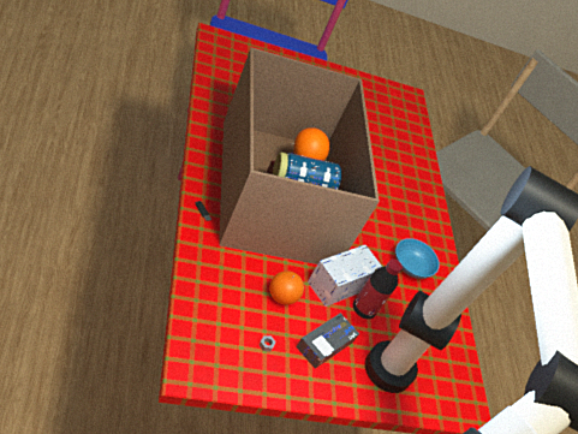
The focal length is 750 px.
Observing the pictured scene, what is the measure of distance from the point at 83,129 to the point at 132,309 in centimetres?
78.8

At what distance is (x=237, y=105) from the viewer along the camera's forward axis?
5.466ft

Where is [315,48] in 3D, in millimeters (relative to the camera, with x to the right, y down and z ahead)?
(100, -625, 2831)

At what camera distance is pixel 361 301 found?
1524mm

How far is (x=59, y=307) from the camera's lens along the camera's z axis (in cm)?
230.4

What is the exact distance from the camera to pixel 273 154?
1.779 meters

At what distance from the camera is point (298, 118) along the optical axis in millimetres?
1788

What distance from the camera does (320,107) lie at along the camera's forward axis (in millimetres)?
1765

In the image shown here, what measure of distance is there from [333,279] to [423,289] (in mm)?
275

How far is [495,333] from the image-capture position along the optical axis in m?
2.828

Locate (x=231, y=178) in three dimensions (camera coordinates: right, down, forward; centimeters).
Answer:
(-11.7, -7.8, 156.3)

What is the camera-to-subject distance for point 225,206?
1.566 metres

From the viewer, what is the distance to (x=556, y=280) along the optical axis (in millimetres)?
954

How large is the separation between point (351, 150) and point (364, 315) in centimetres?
37.2

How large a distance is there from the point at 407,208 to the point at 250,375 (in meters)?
0.656

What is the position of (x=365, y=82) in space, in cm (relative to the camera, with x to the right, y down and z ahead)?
(21.6, -37.6, 211.2)
